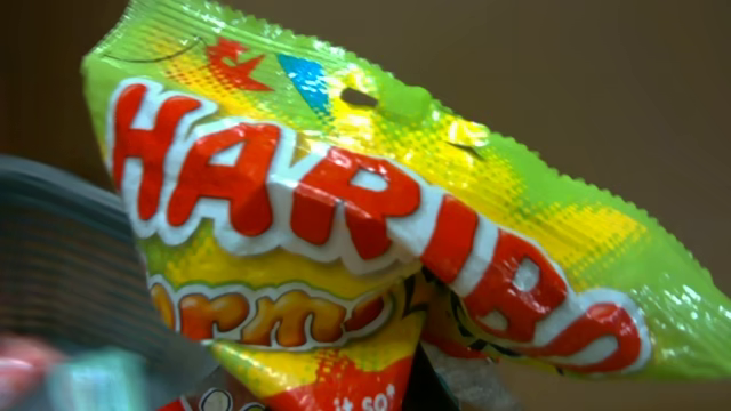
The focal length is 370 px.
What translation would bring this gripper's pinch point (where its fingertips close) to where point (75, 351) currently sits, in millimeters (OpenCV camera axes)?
(-362, 147, 362)

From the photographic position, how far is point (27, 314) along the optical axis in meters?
0.43

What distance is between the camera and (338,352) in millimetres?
68

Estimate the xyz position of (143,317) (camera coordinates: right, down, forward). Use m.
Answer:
(-0.264, 0.132, 0.434)

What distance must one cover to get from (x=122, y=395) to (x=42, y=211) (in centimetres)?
23.3

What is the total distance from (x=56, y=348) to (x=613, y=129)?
69.1 centimetres

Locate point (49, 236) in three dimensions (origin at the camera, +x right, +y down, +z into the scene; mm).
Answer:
(-321, 31, 370)

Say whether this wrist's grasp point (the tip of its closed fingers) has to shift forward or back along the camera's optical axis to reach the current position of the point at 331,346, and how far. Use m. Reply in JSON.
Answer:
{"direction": "back", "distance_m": 0.027}

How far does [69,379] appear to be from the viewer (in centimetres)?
41.9

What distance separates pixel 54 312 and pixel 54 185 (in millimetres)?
190

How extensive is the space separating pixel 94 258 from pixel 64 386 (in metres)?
0.16

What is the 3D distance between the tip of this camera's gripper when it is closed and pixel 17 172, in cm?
40.0

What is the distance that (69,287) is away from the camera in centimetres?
41.2

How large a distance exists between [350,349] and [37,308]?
53.7 centimetres

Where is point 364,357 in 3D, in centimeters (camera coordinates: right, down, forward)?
(0.0, 2.8, 6.8)

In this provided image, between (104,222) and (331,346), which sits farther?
(104,222)

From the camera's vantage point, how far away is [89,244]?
0.38 meters

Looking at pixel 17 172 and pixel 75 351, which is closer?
pixel 17 172

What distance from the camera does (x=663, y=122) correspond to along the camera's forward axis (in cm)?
37.2

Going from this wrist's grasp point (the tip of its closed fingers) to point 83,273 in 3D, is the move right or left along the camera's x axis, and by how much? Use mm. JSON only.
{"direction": "left", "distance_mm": 308}

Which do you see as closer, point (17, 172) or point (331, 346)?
point (331, 346)

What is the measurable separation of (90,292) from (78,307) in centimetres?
3.6

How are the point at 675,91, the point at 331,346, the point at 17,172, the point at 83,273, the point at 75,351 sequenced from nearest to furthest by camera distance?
the point at 331,346
the point at 17,172
the point at 675,91
the point at 83,273
the point at 75,351

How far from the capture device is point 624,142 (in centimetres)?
38.7

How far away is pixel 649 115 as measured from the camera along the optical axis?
371 mm

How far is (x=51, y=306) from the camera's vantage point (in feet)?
1.41

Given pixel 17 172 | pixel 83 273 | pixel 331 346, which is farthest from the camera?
pixel 83 273
